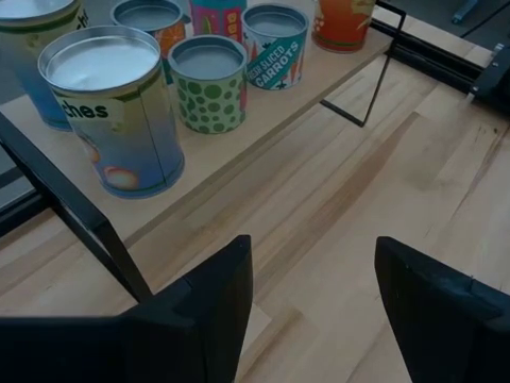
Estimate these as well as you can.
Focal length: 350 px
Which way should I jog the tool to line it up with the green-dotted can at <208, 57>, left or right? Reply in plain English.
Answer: Measured against the claw, the green-dotted can at <208, 57> lies left.
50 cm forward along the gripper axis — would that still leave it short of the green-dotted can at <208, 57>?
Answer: no
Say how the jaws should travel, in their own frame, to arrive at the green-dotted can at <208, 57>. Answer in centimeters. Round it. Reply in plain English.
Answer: Using the gripper's own axes, the move from the fingertips to the green-dotted can at <208, 57> is 8 cm to the left, 7 cm up and 21 cm forward.
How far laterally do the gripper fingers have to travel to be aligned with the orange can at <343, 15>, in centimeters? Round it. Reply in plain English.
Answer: Measured sideways from the fingers, the position of the orange can at <343, 15> is 5 cm to the right.
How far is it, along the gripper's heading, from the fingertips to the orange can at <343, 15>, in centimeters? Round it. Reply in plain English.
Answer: Only counting the approach direction, the orange can at <343, 15> is forward of the fingertip plane by 31 cm.
